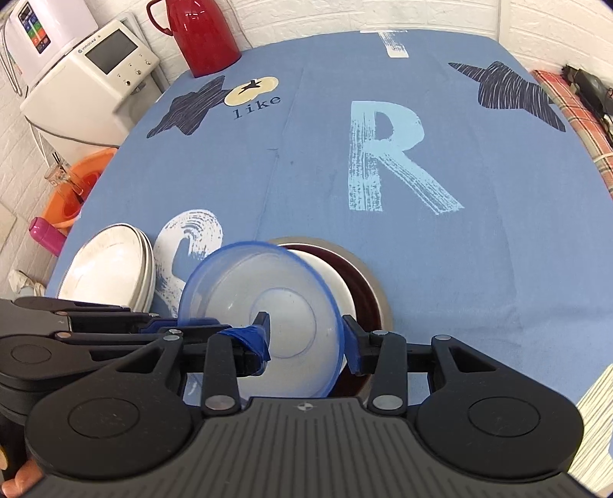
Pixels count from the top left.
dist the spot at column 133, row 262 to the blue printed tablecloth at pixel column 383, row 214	279 mm
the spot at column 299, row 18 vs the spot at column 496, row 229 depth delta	314 mm
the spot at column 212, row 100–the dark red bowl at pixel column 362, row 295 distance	497 mm
